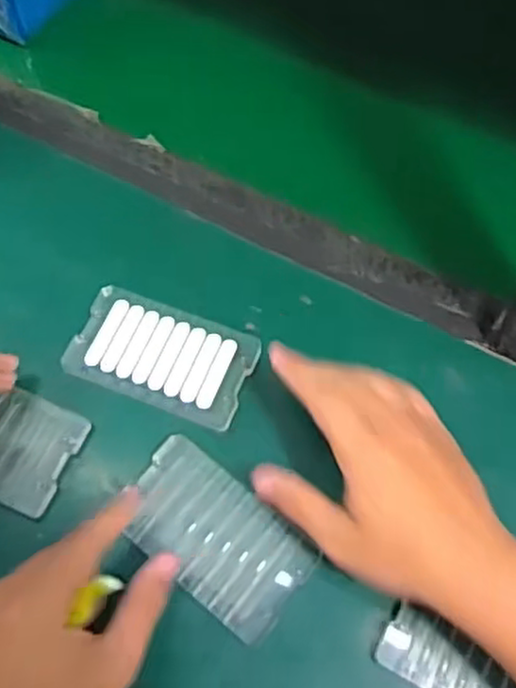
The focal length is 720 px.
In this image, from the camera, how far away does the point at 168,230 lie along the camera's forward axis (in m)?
0.56

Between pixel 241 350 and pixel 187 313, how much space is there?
0.05 meters

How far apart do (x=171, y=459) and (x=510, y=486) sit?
0.731ft

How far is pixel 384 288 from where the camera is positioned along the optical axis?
0.53 m

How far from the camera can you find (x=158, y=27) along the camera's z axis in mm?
708

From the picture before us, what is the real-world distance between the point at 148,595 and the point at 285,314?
208 mm

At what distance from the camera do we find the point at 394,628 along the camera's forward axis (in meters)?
0.44

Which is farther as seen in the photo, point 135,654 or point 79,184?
point 79,184

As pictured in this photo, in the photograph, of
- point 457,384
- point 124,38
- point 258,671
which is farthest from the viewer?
point 124,38

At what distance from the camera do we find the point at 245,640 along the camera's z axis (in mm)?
441

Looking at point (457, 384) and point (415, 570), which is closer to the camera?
point (415, 570)

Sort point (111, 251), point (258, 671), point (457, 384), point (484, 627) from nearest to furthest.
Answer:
point (484, 627)
point (258, 671)
point (457, 384)
point (111, 251)

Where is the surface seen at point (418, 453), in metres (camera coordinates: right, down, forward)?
(0.088, 0.059, 0.396)

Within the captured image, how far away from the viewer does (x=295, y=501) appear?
0.41 m

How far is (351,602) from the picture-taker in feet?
1.49

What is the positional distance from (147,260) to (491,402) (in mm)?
272

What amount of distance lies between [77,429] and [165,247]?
5.89 inches

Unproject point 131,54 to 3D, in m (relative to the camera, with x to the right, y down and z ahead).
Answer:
(-0.125, -0.287, 0.695)

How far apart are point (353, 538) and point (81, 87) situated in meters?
0.49

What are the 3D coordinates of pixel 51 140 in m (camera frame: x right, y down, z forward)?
(-0.169, -0.169, 0.590)

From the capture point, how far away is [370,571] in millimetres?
393

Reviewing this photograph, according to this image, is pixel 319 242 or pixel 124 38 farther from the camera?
pixel 124 38

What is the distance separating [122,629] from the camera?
1.317 feet
